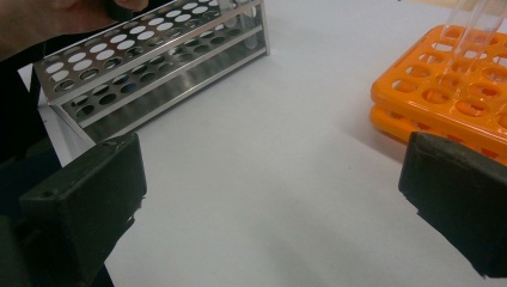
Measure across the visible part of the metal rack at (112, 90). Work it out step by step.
True size ≈ 23.9 cm
Edges: (54, 109), (264, 15)
Size in pixels = √((264 − 54)² + (109 − 15)²) = 230 px
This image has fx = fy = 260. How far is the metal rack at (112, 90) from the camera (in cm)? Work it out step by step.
Distance from the camera = focal length × true size ÷ size in pixels = 260 × 23.9 ÷ 230 = 27.0 cm
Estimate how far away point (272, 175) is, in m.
0.221
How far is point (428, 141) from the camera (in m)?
0.072
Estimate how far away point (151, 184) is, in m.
0.236
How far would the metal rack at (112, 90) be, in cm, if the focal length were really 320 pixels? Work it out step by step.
Distance from the camera = focal length × true size ÷ size in pixels = 320 × 23.9 ÷ 230 = 33.3 cm
